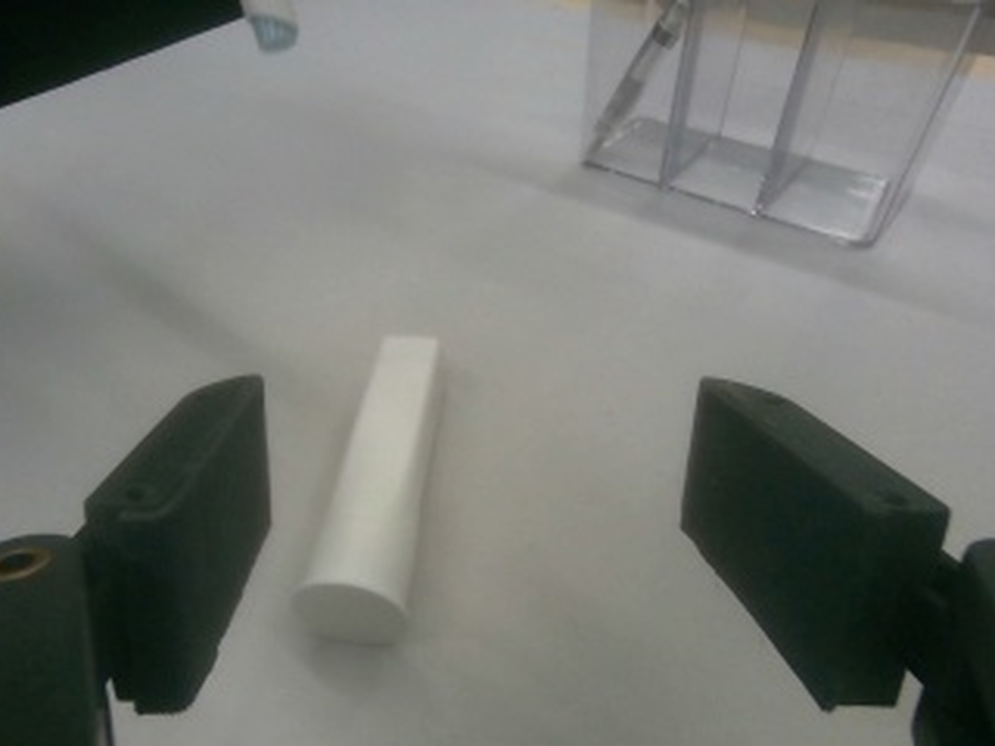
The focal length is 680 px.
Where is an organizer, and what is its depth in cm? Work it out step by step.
Pixel: (766, 101)
Edge pixels: (589, 122), (937, 122)
Size in the image = 937 - 589 = 348 px
Real size ≈ 12.6 cm
Depth = focal length * real size / size in the image = 680 * 12.6 / 348 = 24.6 cm
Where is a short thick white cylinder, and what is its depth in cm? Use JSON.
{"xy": [349, 601], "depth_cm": 14.8}
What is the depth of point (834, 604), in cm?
7.0
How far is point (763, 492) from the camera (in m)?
0.082
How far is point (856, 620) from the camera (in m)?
0.068
